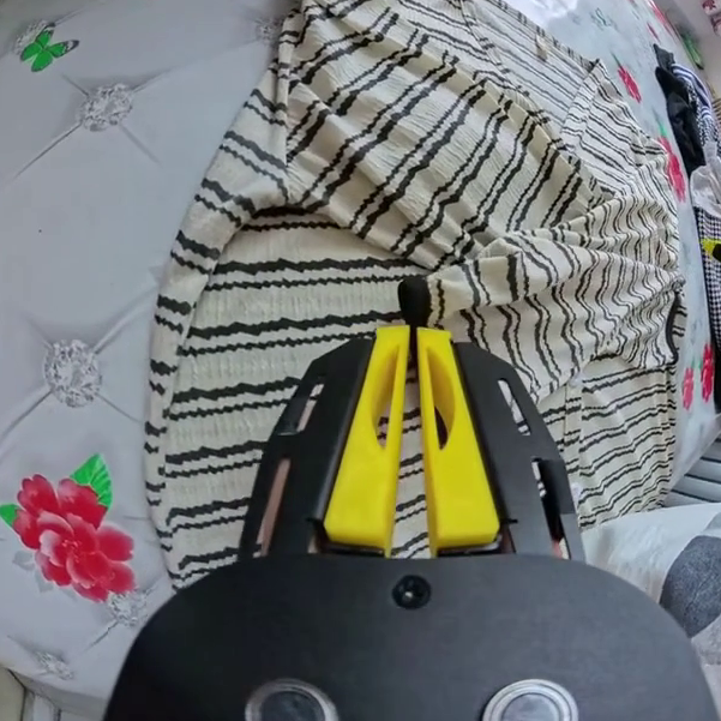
Question: Need depth of the spot at pixel (353, 61) from the camera.
(A) 0.068 metres
(B) 0.148 metres
Answer: B

Question: The spot at pixel (278, 473) vs the spot at pixel (295, 67), which is nearer the lens?
(A) the spot at pixel (278, 473)
(B) the spot at pixel (295, 67)
Answer: A

Question: need distance the spot at pixel (221, 85) to the spot at pixel (356, 240)
(A) 0.442 metres
(B) 0.229 metres
(C) 0.119 metres
Answer: C

